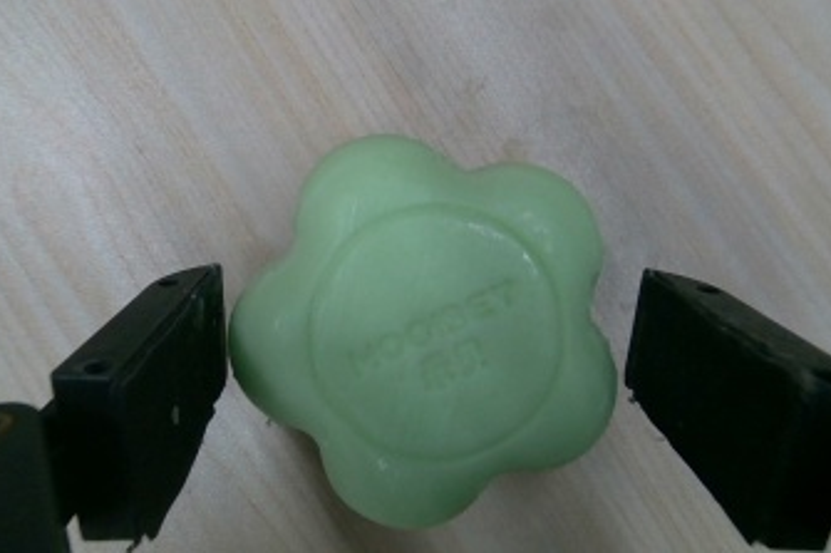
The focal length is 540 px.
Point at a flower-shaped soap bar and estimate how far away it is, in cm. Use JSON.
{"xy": [420, 348], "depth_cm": 8.2}
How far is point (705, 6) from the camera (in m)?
0.118
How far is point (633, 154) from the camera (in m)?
0.118
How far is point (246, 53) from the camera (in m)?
0.115
